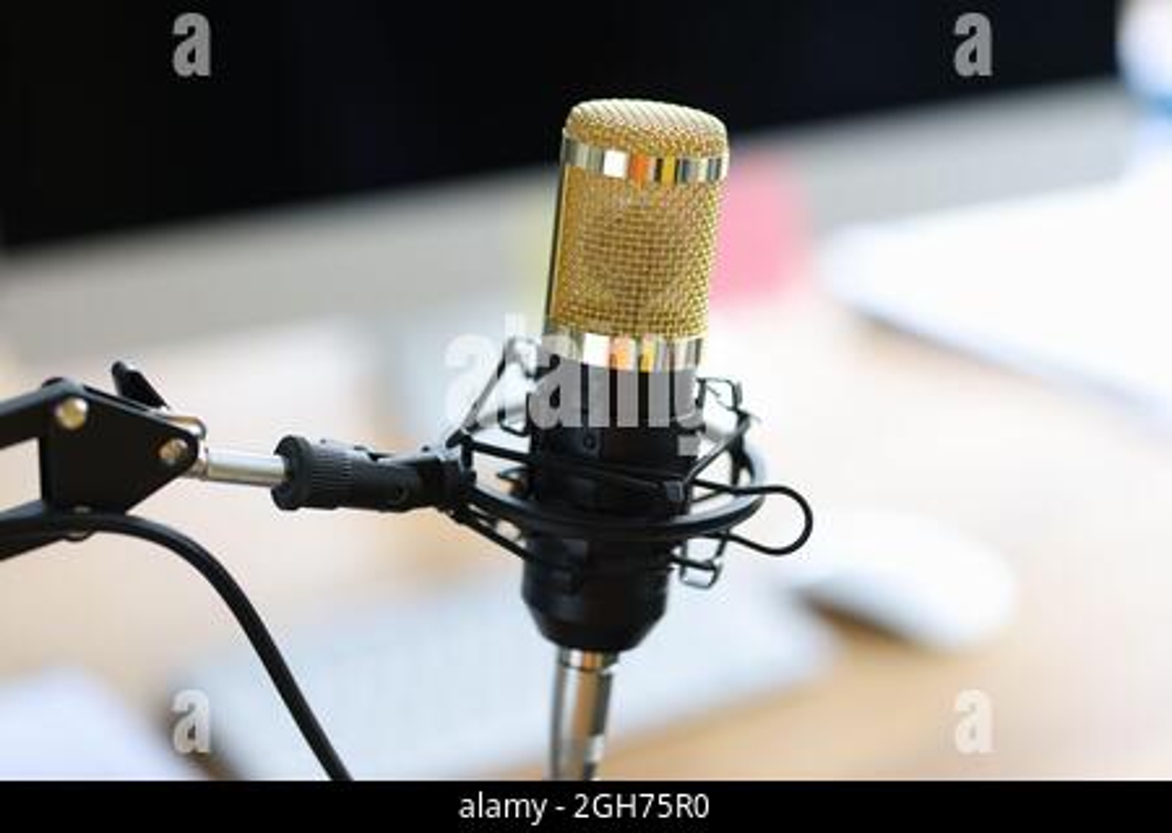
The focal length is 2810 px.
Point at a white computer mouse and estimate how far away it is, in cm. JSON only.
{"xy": [907, 579], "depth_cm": 128.7}
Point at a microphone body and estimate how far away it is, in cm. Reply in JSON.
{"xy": [621, 357], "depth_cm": 74.6}
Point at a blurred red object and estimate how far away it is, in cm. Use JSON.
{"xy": [759, 232], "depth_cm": 164.5}
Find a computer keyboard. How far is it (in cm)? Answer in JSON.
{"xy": [493, 680], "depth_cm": 119.9}
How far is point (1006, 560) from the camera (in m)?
1.336
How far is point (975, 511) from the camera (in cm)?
139.4
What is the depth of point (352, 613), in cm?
125.2
